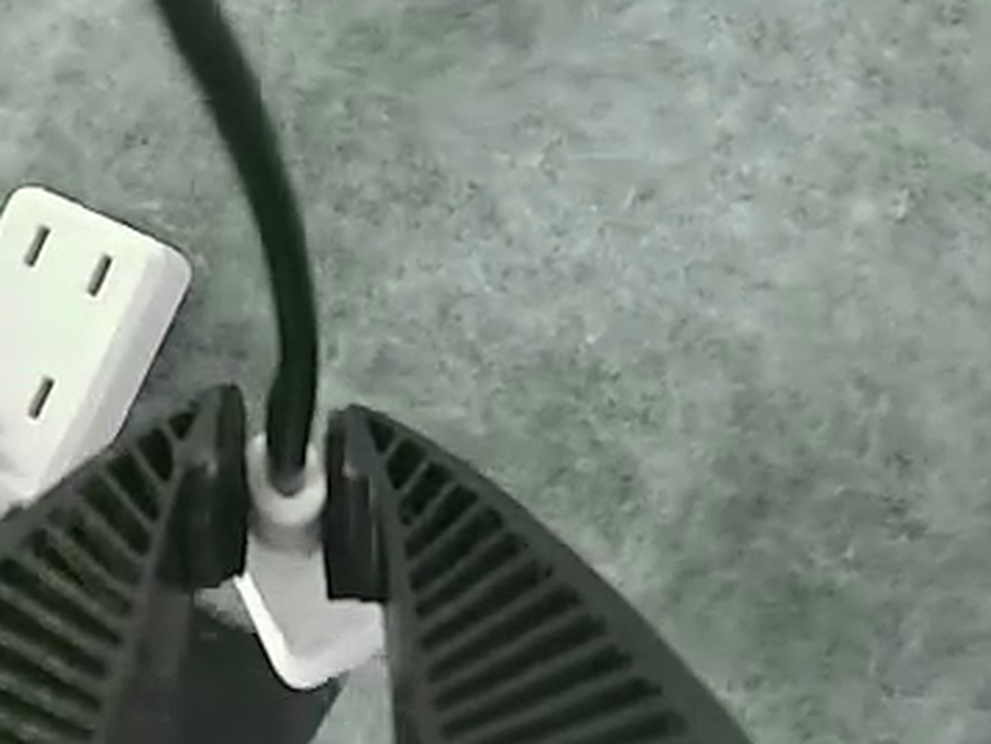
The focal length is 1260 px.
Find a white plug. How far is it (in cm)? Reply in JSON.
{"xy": [301, 623], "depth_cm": 13.6}
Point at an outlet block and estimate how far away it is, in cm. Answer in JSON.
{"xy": [51, 326], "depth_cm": 21.6}
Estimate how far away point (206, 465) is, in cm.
11.6
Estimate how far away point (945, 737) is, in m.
0.205
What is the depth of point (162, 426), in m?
0.123
